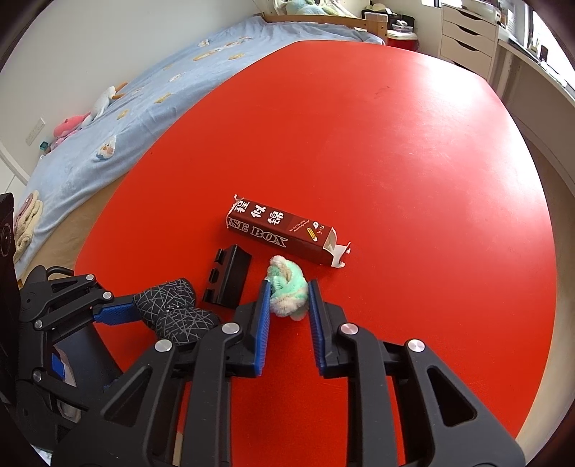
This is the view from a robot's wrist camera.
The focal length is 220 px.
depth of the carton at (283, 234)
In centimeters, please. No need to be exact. Its depth is about 14cm.
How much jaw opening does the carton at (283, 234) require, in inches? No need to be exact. It's about 1in across.
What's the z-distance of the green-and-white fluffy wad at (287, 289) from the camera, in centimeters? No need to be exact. Maybe 12cm.
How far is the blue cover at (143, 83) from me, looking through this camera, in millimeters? 884mm, roughly.
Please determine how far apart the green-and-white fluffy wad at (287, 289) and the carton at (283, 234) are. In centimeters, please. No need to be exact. I get 4cm.
